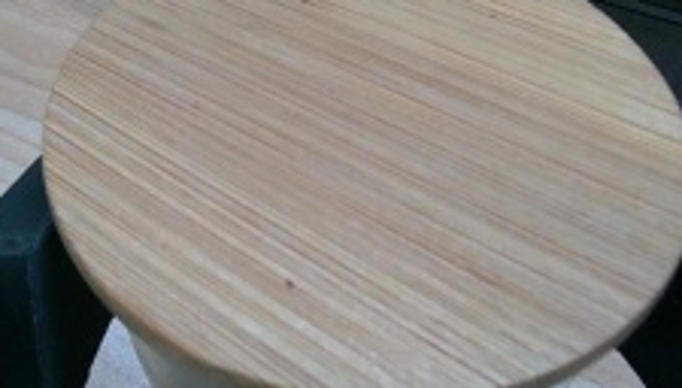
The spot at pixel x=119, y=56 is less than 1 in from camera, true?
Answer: No
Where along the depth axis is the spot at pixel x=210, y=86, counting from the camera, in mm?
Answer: Roughly 62 mm from the viewpoint.
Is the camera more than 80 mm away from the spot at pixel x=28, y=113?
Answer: Yes
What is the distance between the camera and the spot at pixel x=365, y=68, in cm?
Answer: It's 6.4 cm away.
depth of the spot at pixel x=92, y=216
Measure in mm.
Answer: Somewhere near 53 mm.
